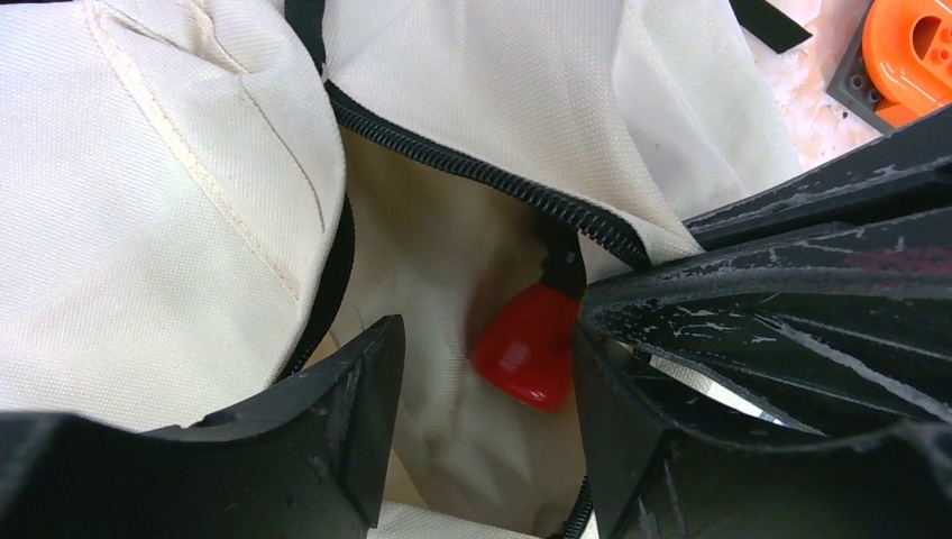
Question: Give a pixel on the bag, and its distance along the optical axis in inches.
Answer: (168, 202), 5.6 inches

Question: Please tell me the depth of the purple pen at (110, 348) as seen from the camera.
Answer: Not found

